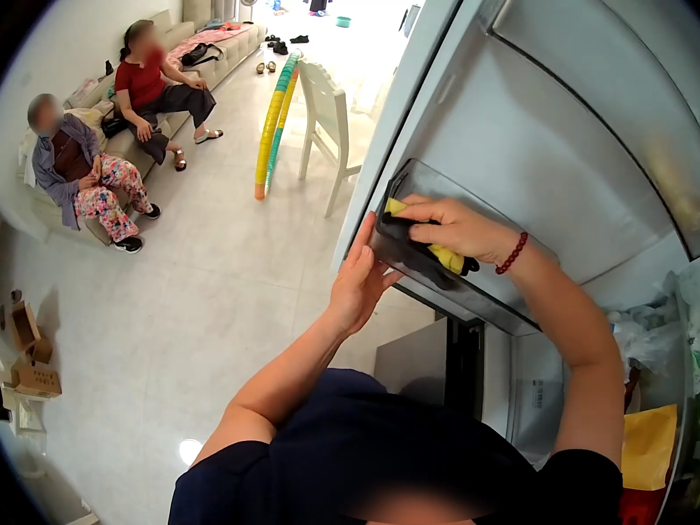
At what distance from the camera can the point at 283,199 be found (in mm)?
1937

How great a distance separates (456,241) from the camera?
0.28 meters

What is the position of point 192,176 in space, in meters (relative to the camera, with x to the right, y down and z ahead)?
(-1.174, -0.630, 1.670)

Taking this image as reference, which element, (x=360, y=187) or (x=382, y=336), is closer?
(x=360, y=187)

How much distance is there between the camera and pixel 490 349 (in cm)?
63.2

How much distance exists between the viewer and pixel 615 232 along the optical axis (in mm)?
244

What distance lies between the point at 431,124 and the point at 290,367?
36.5 centimetres

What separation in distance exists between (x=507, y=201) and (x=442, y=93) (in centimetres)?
19.2

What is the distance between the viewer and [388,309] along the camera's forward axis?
1490 millimetres

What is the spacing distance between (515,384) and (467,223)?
1.721 ft

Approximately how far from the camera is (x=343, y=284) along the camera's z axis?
341mm

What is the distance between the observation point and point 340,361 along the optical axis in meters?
1.31

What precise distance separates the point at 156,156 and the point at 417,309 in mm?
2017

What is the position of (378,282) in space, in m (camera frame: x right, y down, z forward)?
(0.040, 0.028, 0.381)

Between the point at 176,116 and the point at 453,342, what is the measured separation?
2.44 m

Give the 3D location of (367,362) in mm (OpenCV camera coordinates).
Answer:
(87, 530, 1366)

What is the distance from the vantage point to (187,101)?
147.5 centimetres

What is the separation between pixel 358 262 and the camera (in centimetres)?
34.2

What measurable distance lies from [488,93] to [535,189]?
14.9 centimetres
